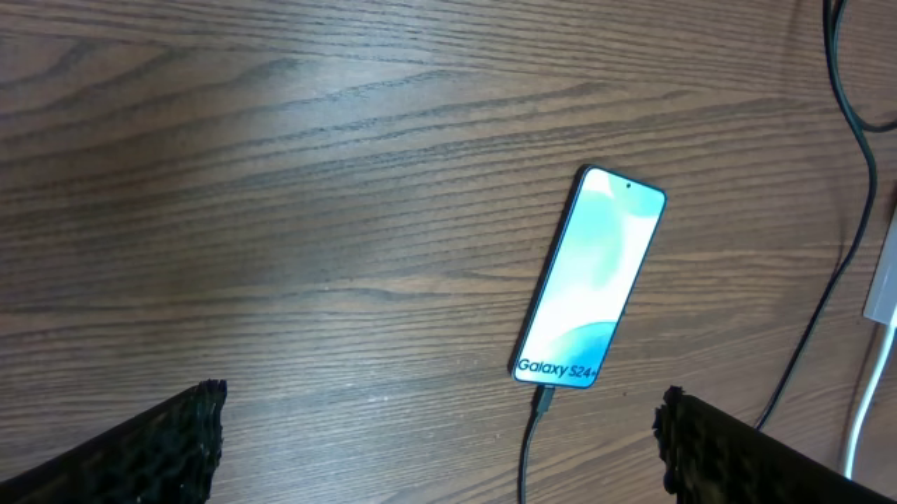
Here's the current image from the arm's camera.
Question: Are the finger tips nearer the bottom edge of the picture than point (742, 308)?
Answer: Yes.

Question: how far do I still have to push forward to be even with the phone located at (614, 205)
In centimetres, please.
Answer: It's 22.0 cm.

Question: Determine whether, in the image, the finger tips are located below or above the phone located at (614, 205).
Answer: The finger tips appear below the phone located at (614, 205) in the image.

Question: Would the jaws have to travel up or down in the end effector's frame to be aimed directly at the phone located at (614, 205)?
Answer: It's down.

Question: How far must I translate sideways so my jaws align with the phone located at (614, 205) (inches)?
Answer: Best guess: 4.4 in right.

